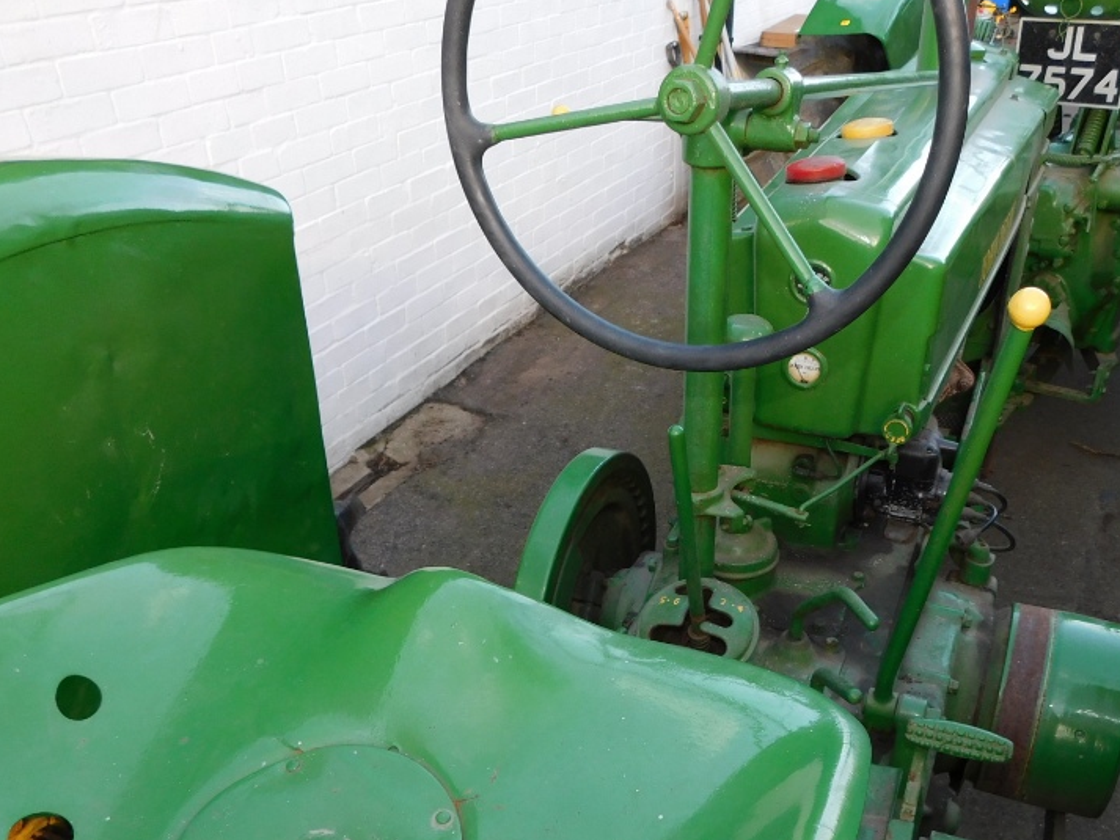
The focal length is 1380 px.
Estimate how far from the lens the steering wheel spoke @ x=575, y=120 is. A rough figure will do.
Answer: Its depth is about 147 cm.
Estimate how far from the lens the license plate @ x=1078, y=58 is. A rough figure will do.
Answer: Its depth is about 266 cm.
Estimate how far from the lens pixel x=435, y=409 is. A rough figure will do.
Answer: Its depth is about 342 cm.
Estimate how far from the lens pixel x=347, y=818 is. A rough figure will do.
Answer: Its depth is about 119 cm.
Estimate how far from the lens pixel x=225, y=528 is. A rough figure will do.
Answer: Its depth is about 163 cm.
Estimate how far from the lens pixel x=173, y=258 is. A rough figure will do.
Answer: Its depth is about 151 cm.
